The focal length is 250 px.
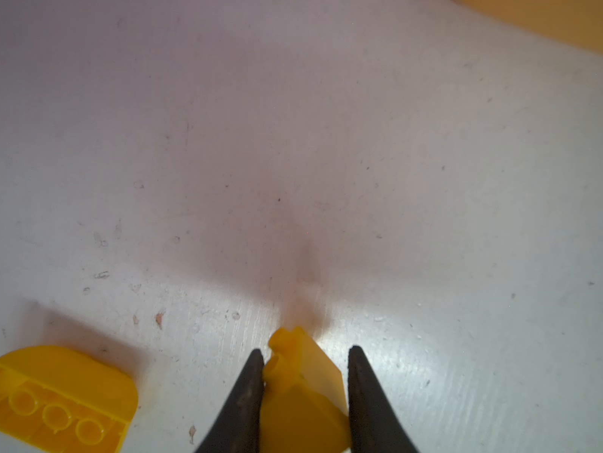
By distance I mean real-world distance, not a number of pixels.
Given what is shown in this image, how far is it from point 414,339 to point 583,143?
0.358 feet

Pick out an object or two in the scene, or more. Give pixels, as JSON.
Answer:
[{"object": "small yellow sloped plastic brick", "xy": [302, 392]}]

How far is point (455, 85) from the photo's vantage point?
107mm

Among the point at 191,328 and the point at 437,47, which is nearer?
the point at 437,47

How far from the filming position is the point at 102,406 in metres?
0.113

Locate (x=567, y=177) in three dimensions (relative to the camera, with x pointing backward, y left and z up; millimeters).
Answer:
(-112, -117, 20)

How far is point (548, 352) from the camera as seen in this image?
126 mm

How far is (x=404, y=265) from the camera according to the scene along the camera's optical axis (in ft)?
0.395

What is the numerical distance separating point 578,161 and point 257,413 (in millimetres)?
158

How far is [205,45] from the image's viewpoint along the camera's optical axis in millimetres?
107

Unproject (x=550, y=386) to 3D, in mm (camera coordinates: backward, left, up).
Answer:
(-128, -124, -74)

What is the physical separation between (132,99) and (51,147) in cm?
4.4

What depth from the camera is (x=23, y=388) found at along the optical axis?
0.370ft

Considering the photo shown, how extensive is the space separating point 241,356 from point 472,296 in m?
0.117

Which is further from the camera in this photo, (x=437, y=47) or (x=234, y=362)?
(x=234, y=362)

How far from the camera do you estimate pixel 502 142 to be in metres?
0.110

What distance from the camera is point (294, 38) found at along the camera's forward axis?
0.348 feet
